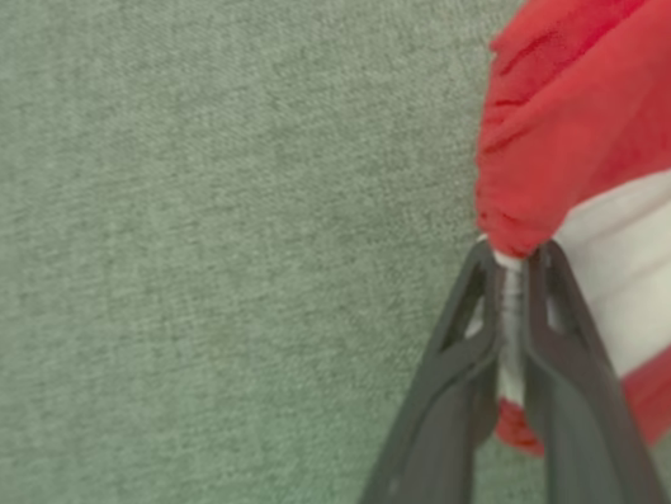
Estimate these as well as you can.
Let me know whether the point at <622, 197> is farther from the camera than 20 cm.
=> No.
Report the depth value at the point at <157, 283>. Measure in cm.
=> 12.3
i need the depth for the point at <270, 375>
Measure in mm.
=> 113
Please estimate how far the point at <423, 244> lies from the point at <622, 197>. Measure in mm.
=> 36
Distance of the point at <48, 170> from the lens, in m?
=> 0.136
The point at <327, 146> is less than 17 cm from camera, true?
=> Yes.
